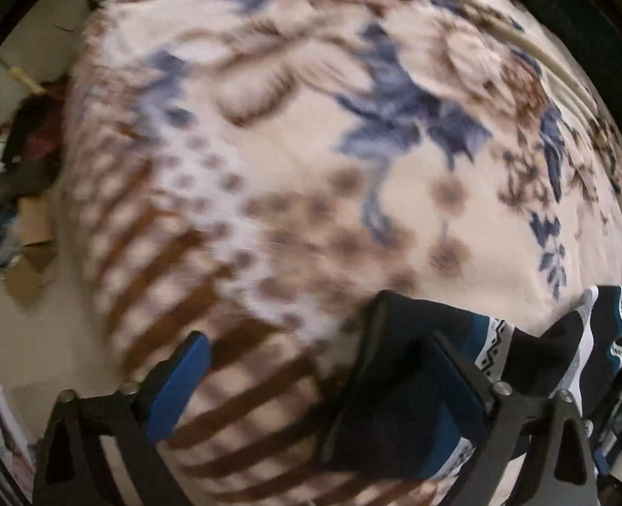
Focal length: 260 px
The real-world distance between the spot at pixel x=185, y=437 and the spot at pixel x=134, y=233 is approximately 0.12 m.
The camera sees the spot at pixel x=134, y=233 at a depth of 0.12 m.
The spot at pixel x=404, y=78 appears at a camera distance of 0.14 m.
Of the spot at pixel x=413, y=55 and the spot at pixel x=185, y=437, the one sitting further away is the spot at pixel x=413, y=55.
The distance between the lens and the spot at pixel x=276, y=393 is 0.12 m.
The spot at pixel x=276, y=393 lies at a distance from the spot at pixel x=408, y=454 of about 0.08 m.
